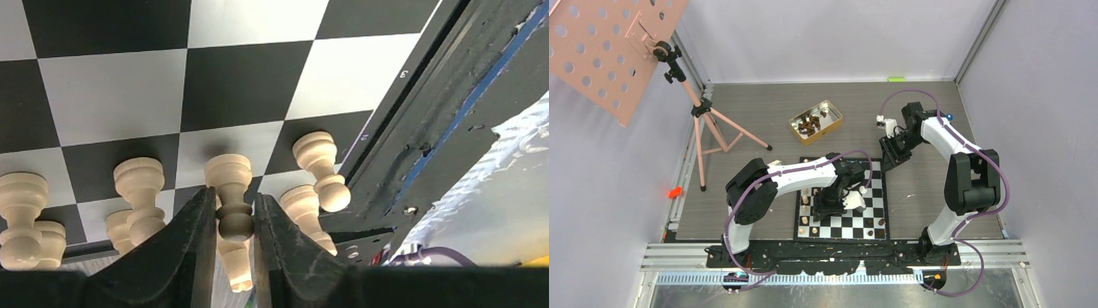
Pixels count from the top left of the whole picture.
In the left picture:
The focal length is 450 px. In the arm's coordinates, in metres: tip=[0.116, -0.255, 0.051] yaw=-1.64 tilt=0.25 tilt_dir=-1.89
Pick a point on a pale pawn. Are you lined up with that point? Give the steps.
Pale pawn: pixel (228, 173)
Where the gripper would land: (231, 196)
Offset right in the image ≈ 0.002 m
Offset up in the image ≈ -0.002 m
Image right, in the arm's axes = (cos(yaw), sin(yaw)) = (cos(-1.64), sin(-1.64)) = (-0.069, -0.998)
Image up, in the arm's axes = (-sin(yaw), cos(yaw)) = (0.998, -0.069)
Move = offset right × image right + offset up × image up = 0.002 × (-0.069, -0.998) + (-0.002) × (0.998, -0.069) = (-0.002, -0.002) m
Target = tip + move = (0.116, -0.255) + (-0.002, -0.002) = (0.114, -0.257) m
Length of the move = √((-0.002)² + (-0.002)²) = 0.003 m
Lined up (within 0.02 m)? 0.003 < 0.02, so yes
